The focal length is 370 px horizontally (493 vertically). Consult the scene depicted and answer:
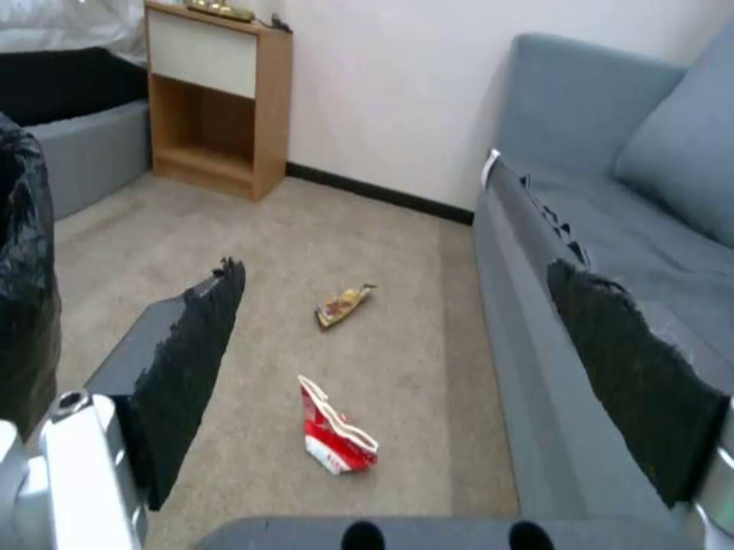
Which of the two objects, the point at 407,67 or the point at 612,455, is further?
the point at 407,67

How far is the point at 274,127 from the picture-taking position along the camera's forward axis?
1.421 metres

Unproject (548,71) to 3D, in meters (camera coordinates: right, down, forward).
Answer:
(0.598, -0.518, 1.249)

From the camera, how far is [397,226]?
4.715 ft

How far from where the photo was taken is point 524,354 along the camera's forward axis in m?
0.657

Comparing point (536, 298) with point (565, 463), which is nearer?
point (565, 463)

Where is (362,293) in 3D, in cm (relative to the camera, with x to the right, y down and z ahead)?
(-1.8, 3.3, 98.9)

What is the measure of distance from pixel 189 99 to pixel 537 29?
1331 mm

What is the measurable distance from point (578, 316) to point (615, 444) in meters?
0.330

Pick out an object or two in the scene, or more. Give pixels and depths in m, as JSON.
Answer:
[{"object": "gold-brown snack wrapper", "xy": [342, 305], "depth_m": 0.945}, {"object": "crushed red-and-white carton", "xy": [334, 438], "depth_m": 0.631}]

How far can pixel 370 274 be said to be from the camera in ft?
3.681

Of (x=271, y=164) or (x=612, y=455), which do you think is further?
(x=271, y=164)

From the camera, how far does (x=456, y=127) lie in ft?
4.864

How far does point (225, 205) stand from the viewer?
1.286 meters

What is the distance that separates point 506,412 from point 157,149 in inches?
51.95

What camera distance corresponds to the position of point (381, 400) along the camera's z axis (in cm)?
74.9

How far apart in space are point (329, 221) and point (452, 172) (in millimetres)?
549

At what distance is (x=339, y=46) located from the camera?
1.449 meters
